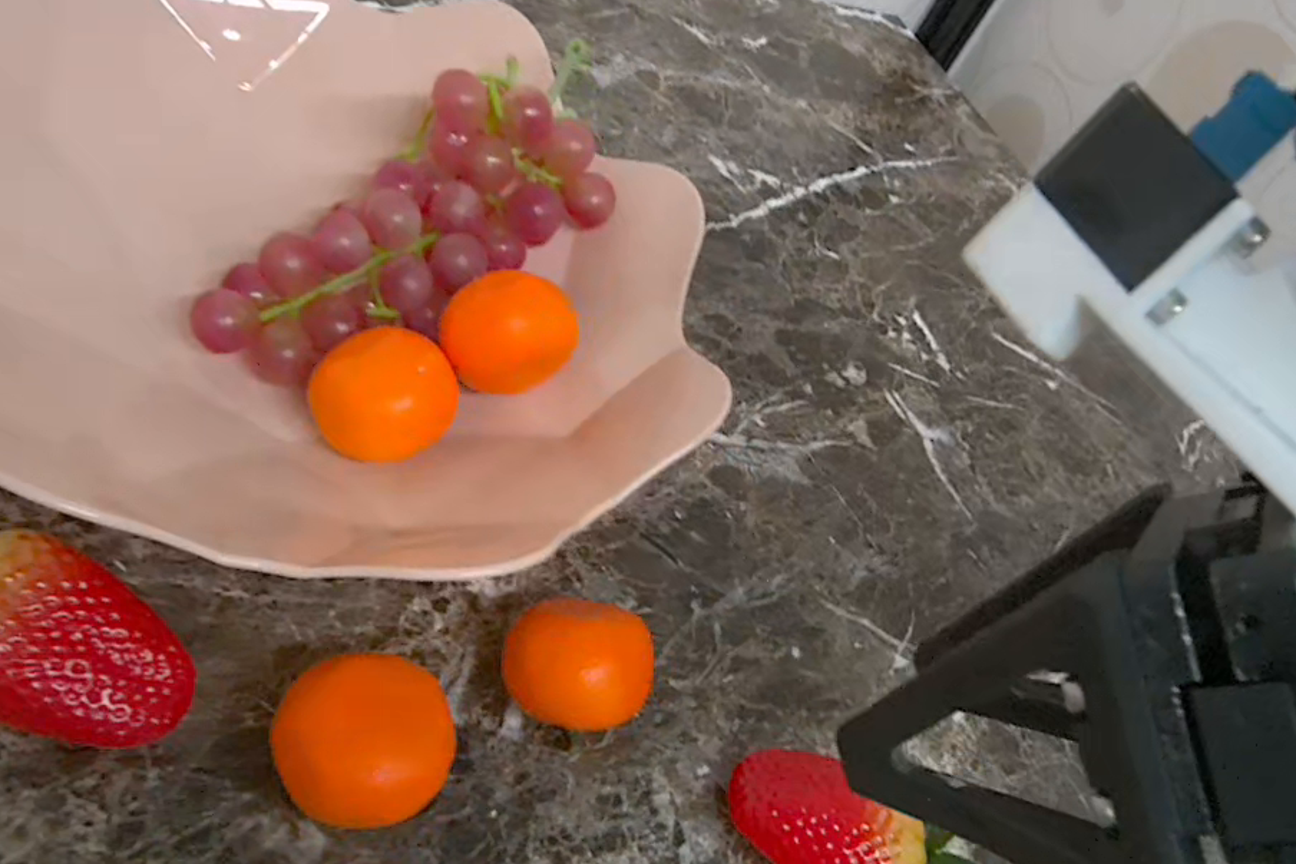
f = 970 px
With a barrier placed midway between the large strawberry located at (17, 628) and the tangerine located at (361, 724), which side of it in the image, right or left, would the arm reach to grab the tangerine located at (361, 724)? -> right
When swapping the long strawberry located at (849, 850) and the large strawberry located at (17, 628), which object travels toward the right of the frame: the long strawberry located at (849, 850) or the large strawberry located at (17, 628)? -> the large strawberry
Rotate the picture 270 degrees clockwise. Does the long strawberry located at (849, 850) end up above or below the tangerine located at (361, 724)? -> above
